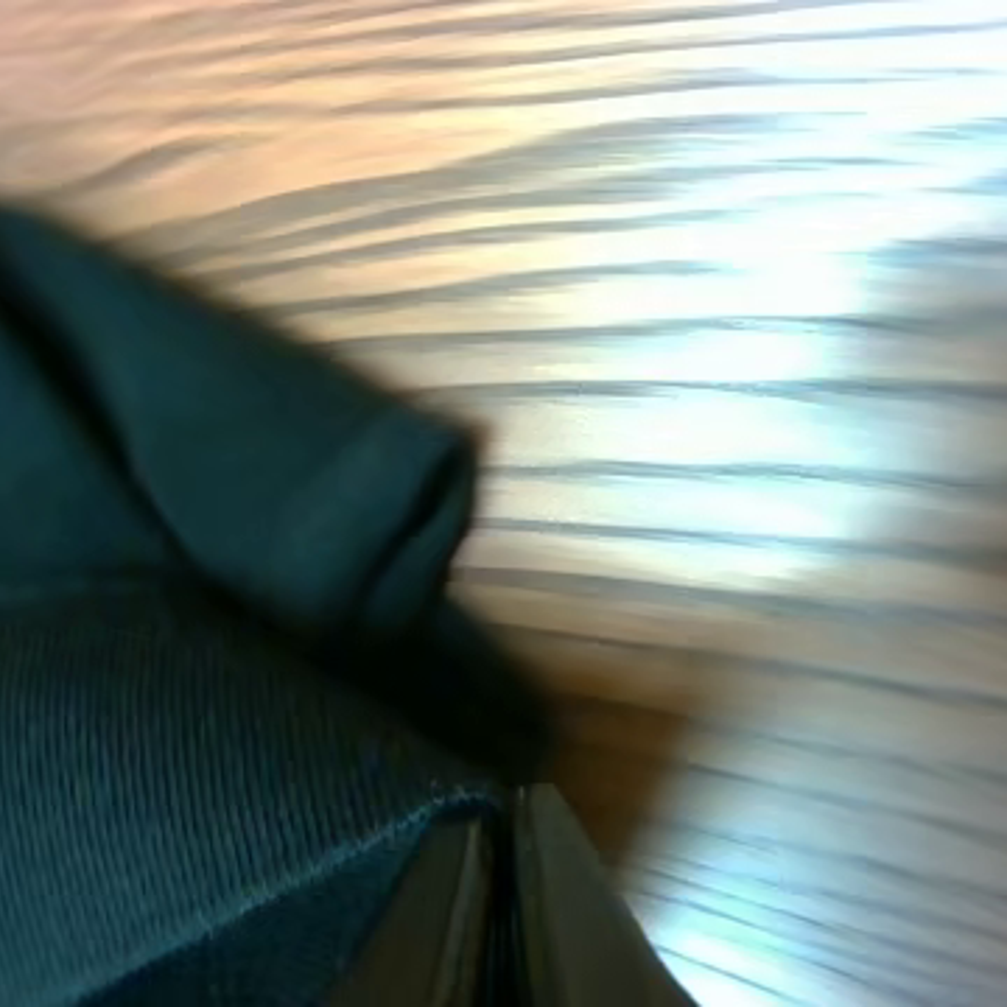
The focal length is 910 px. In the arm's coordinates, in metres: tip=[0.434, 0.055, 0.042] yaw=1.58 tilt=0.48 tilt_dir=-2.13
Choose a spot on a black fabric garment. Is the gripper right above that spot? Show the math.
Black fabric garment: at (51, 655)
Spot straight below the gripper: (635, 673)
Error right in the picture ≈ -0.079 m
Error up in the picture ≈ 0.004 m
Picture right, in the arm's axes = (cos(yaw), sin(yaw)) = (cos(1.58), sin(1.58)) = (-0.009, 1.000)
Picture up, in the arm's axes = (-sin(yaw), cos(yaw)) = (-1.000, -0.009)
Move = error right × picture right + error up × picture up = -0.079 × (-0.009, 1.000) + 0.004 × (-1.000, -0.009) = (-0.003, -0.079) m
Target = tip + move = (0.434, 0.055) + (-0.003, -0.079) = (0.431, -0.024) m
Length of the move = √((-0.003)² + (-0.079)²) = 0.079 m
Lined up (within 0.02 m)? 0.079 ≥ 0.02, so no
